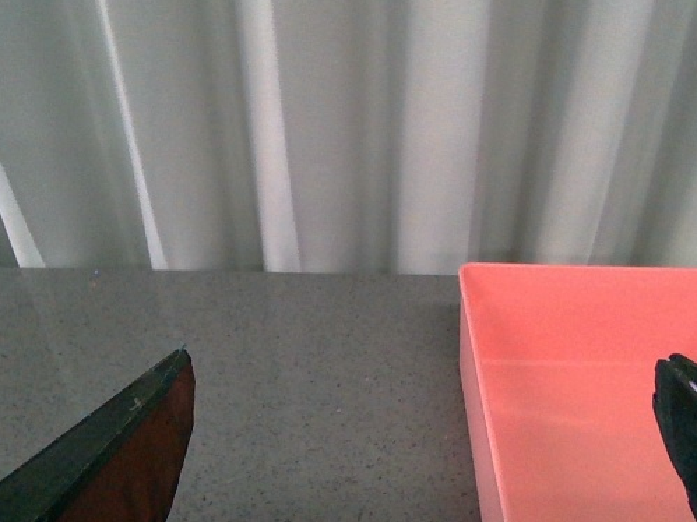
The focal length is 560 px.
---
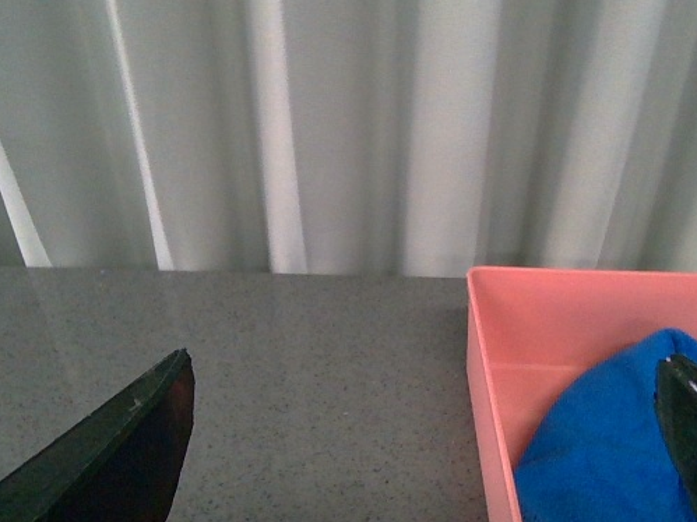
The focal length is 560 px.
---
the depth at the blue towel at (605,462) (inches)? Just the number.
14.5
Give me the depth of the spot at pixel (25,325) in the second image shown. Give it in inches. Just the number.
23.5
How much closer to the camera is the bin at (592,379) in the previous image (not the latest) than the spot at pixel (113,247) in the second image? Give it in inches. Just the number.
7.9
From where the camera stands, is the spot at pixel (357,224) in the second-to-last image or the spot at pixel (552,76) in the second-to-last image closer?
spot at pixel (552,76) in the second-to-last image
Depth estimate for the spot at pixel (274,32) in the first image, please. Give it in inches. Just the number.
20.2
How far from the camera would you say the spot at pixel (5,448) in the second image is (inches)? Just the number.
18.1
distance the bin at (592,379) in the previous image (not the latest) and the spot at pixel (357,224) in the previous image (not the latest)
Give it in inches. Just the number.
12.1
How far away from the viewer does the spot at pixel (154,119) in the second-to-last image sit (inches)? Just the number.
22.8
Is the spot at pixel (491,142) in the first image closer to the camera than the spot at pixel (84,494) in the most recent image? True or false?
false
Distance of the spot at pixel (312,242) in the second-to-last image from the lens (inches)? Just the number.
25.6
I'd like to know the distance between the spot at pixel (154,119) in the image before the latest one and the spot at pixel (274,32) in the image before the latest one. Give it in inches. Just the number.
6.4
